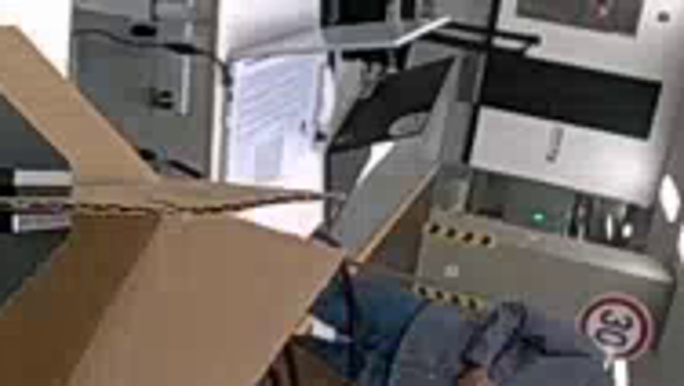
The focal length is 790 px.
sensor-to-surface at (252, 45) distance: 1.16 m.
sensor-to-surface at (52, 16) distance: 0.54 m.
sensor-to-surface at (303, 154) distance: 1.45 m.
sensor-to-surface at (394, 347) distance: 2.53 m.
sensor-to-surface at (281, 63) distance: 1.25 m.
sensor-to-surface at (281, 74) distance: 1.27 m.
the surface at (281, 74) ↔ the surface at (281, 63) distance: 0.03 m.
